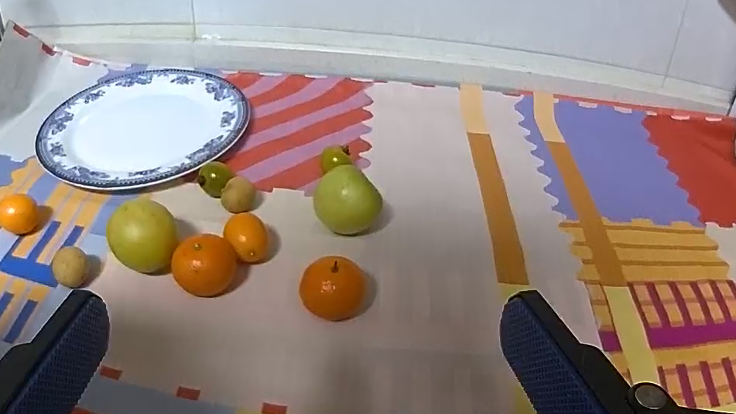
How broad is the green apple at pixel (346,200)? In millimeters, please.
50 millimetres

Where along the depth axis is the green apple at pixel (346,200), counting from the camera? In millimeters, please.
326 millimetres

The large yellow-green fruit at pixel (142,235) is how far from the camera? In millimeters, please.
294 millimetres

